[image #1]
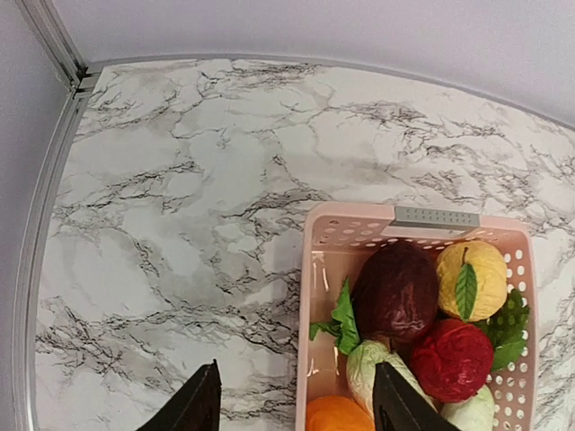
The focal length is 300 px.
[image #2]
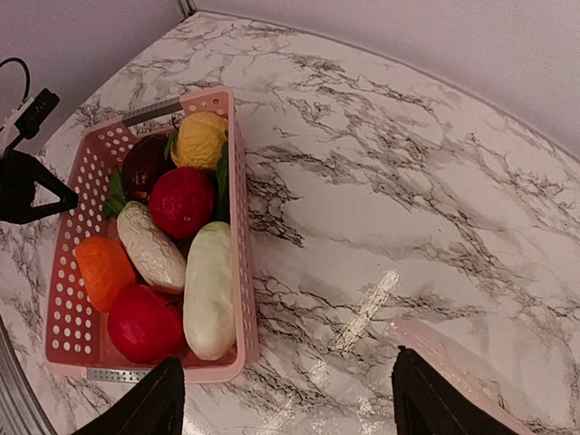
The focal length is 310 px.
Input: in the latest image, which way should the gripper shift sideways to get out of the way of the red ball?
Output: Right
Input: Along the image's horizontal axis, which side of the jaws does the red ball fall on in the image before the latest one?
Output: Right
